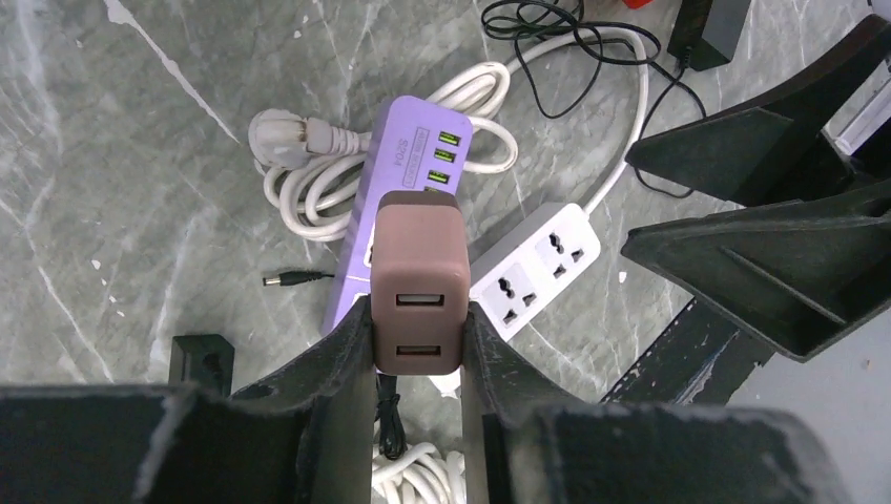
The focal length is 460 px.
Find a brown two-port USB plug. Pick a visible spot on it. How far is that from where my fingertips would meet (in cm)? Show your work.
Where the fingertips would meet: pixel (425, 308), depth ≈ 14.9 cm
Brown two-port USB plug: pixel (418, 277), depth ≈ 11.6 cm
Forward = object depth - fingertip depth = 11.6 - 14.9 = -3.3 cm
Right of the fingertips ≈ 0.0 cm
Down from the fingertips ≈ -1.2 cm
Total distance = sqrt(forward^2 + right^2 + down^2) = sqrt((-3.3)^2 + 0.0^2 + (-1.2)^2) = 3.5 cm
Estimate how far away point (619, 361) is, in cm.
39.2
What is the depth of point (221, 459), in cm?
3.1
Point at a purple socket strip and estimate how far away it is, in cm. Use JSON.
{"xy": [410, 169], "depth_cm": 24.6}
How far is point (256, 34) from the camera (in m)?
0.264
